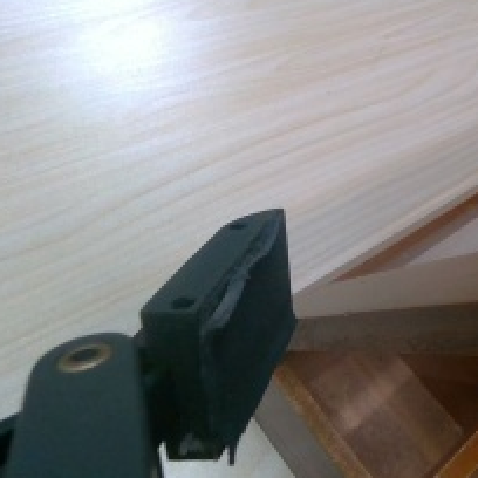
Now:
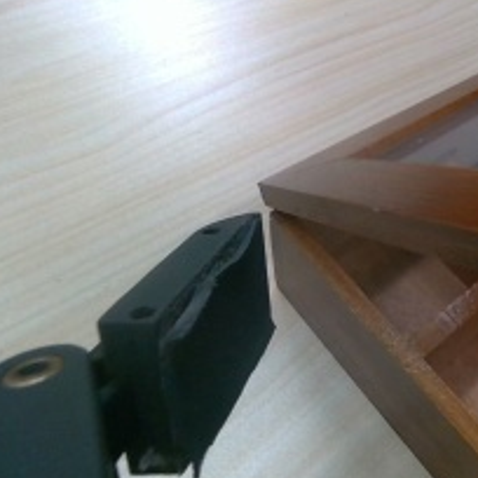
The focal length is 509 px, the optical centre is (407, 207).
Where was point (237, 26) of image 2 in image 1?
[215, 100]
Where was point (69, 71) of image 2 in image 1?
[26, 143]
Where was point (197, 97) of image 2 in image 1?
[169, 181]
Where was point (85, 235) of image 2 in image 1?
[34, 347]
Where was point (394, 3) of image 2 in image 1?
[376, 84]
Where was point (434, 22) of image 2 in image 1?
[415, 107]
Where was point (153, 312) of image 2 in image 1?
on the gripper
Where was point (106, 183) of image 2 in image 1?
[62, 283]
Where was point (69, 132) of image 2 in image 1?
[22, 218]
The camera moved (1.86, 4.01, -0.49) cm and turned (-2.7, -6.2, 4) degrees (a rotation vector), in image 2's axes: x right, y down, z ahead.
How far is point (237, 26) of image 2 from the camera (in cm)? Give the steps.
In image 1: (215, 100)
Lens distortion: small
Without the rotation = (215, 100) rotated by (2.7, 6.2, -4) degrees = (266, 90)
Shift in y = 90 - 26 = 64 px
Pixels from centre = 90 - 207 = -117 px
Depth = (focal length * move down - pixels from centre * move ahead) / shift = (509 * 4.01 - (-117) * (-0.49)) / 64 = (2041.09 - 57.33) / 64 = 1983.76 / 64 = 31.0 cm
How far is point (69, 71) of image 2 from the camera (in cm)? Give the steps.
In image 1: (26, 143)
Lens distortion: too large to triangulate
Depth ≈ 26.1 cm
